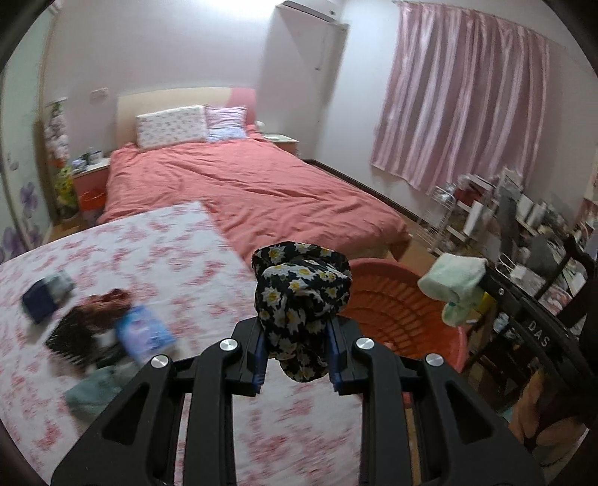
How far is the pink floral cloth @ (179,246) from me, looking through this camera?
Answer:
13.8 inches.
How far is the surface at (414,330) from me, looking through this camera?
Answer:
16.5 inches.
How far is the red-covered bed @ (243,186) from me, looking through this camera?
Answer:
47.7 inches.
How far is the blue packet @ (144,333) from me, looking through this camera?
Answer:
7.7 inches.
